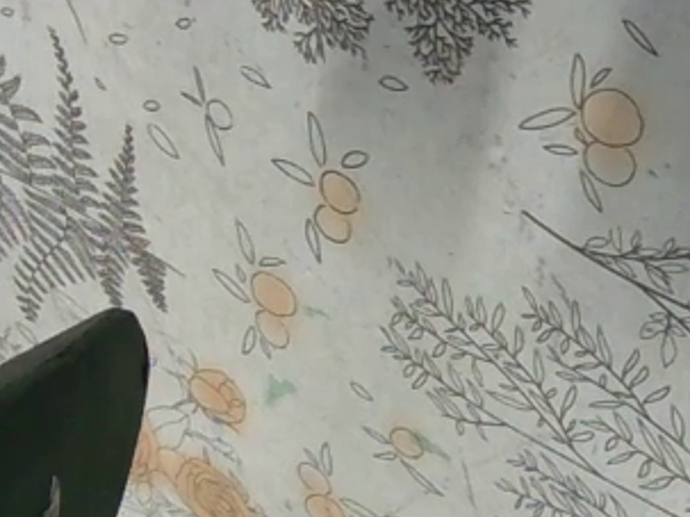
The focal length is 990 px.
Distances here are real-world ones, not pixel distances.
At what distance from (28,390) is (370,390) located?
0.364 feet

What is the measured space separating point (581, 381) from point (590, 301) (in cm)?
1.8

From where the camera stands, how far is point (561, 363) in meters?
0.177

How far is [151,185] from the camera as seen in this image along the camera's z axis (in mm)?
228

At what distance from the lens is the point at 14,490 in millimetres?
108

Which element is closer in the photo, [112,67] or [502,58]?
[502,58]

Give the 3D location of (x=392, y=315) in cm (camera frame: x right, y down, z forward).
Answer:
(1.0, 1.1, 19.8)

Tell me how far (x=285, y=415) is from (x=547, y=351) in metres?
0.080

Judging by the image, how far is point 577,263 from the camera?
0.165m

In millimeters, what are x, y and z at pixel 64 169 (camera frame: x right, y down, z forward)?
(-68, -22, 247)

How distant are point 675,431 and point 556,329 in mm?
27

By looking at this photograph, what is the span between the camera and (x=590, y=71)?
14.7cm

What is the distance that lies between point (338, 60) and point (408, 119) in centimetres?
1.7

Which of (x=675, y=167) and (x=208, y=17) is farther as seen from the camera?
(x=208, y=17)

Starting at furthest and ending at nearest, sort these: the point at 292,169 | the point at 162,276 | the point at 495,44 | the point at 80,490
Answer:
1. the point at 162,276
2. the point at 292,169
3. the point at 495,44
4. the point at 80,490

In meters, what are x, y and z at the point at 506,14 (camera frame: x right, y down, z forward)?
(0.026, -0.038, 0.152)

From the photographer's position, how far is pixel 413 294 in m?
0.192

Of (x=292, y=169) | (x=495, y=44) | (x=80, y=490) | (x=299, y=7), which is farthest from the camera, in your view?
(x=292, y=169)

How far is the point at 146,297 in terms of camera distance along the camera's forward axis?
0.818ft

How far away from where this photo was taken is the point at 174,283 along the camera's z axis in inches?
9.43

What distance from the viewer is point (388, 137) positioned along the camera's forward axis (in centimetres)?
17.8

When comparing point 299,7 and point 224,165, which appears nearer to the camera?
point 299,7

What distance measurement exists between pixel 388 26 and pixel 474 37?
0.017 meters
